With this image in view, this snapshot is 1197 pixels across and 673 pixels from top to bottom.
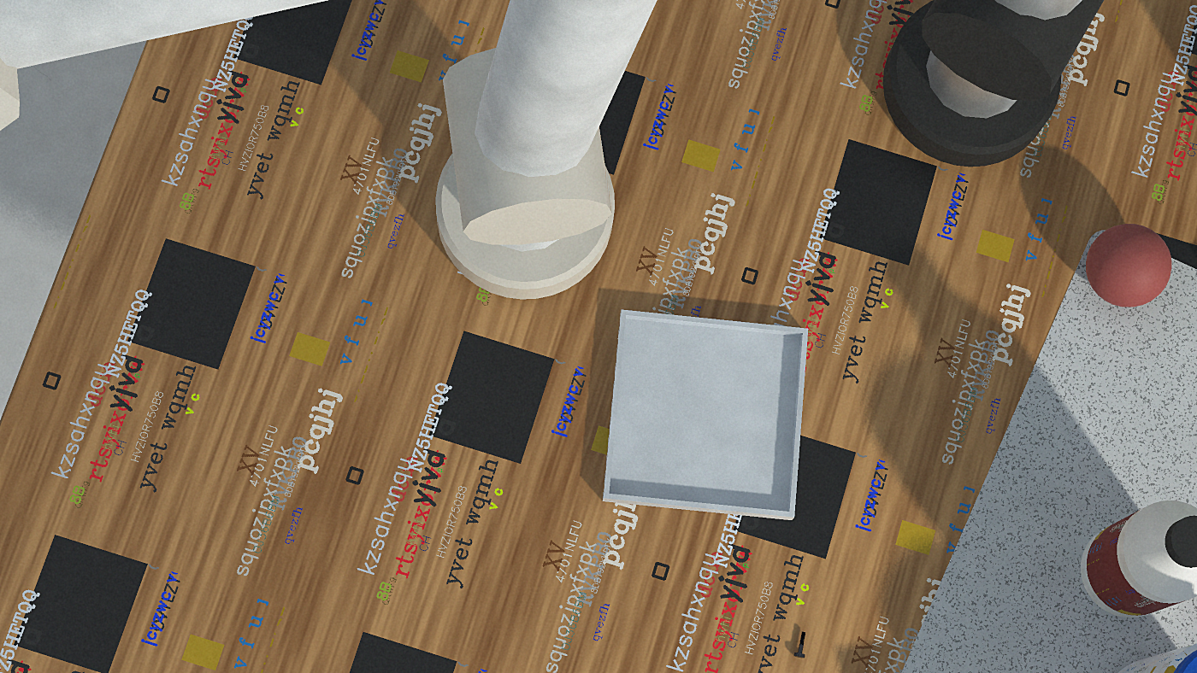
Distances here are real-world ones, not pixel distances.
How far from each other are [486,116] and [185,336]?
31.7 centimetres

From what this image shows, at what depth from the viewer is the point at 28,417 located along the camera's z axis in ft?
4.64

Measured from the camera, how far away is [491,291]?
144.0 cm

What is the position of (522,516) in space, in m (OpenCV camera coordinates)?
(-0.050, 0.120, 1.412)

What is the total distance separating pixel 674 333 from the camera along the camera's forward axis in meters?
1.44

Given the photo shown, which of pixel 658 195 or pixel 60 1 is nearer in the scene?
pixel 60 1

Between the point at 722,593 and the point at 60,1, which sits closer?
the point at 60,1

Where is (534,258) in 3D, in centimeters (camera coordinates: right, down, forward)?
(-4.3, -5.2, 141.8)

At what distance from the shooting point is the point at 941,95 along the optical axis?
57.02 inches

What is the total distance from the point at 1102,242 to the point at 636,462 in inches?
13.63

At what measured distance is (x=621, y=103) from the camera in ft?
4.86

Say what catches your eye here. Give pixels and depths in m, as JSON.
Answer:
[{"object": "tray", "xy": [706, 415], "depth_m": 1.430}, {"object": "ball", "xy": [1129, 265], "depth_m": 1.413}]

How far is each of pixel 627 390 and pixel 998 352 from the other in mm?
256

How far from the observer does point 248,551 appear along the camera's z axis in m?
1.40

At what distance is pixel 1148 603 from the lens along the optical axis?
52.78 inches

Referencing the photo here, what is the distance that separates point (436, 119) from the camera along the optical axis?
147.4cm

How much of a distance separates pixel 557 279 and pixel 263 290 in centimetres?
20.1
